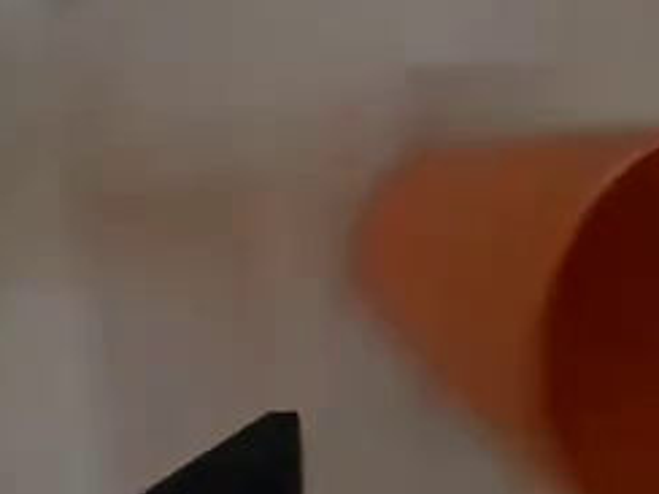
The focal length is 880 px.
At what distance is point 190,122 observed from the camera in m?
0.23

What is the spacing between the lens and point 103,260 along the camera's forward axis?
222 mm

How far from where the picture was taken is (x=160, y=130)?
223mm

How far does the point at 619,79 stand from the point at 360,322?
0.382 feet

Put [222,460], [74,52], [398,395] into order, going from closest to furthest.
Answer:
[222,460] → [74,52] → [398,395]

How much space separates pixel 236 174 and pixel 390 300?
5.2 cm

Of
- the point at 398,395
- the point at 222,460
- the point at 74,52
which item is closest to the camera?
the point at 222,460

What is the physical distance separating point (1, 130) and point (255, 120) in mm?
61

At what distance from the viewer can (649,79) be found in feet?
0.93

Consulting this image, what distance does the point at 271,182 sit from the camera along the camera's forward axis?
237 millimetres

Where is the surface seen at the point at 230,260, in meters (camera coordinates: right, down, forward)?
(-0.026, 0.004, 0.236)

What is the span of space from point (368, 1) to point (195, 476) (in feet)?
0.59

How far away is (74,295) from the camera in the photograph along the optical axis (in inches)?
8.70

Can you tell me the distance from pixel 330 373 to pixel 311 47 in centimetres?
9.1

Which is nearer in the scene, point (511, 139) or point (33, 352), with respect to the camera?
point (33, 352)

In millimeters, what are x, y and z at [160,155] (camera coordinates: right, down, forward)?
(-41, -23, 224)

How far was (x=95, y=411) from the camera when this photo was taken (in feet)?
0.75

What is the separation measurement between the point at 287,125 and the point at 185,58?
3.1cm

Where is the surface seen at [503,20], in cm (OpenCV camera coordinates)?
(5.2, -6.7, 25.7)

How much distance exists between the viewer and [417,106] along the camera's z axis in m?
0.25

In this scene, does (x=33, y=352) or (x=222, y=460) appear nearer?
(x=222, y=460)

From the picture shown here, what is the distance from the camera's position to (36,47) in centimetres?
21.0

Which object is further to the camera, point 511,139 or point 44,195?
point 511,139
